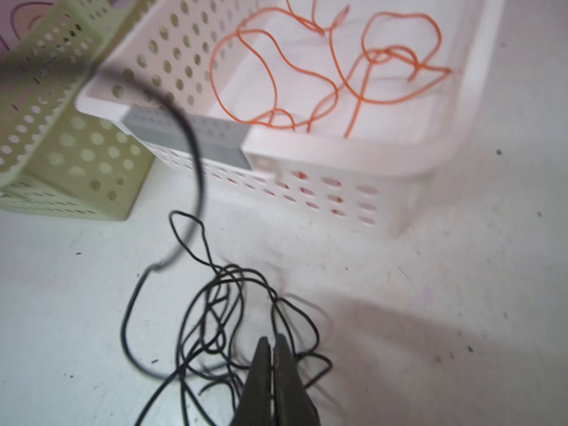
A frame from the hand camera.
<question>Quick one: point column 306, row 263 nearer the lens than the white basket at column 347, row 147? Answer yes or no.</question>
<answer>No</answer>
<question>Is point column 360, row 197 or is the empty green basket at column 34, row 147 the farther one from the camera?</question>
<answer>The empty green basket at column 34, row 147</answer>
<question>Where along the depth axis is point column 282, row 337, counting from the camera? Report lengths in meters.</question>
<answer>0.090m</answer>
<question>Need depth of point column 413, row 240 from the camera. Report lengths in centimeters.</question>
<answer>13.6cm</answer>
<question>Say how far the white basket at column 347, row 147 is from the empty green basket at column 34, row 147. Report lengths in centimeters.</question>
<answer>18.7cm</answer>
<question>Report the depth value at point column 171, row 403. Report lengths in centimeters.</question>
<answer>13.3cm</answer>
